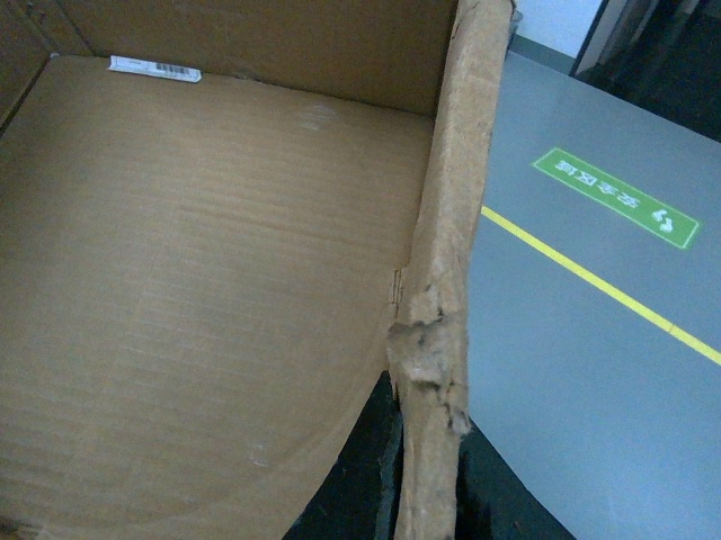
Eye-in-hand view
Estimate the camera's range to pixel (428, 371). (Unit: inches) Depth: 3.1 in.
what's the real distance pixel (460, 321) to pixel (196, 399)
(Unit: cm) Roughly 19.6 cm in a straight line.
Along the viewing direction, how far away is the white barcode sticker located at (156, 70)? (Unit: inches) 12.2 in from the camera.
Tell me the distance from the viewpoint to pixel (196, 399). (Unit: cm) Looks like 23.0 cm.
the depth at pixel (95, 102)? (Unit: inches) 12.0 in, roughly.
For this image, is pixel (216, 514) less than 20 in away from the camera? yep
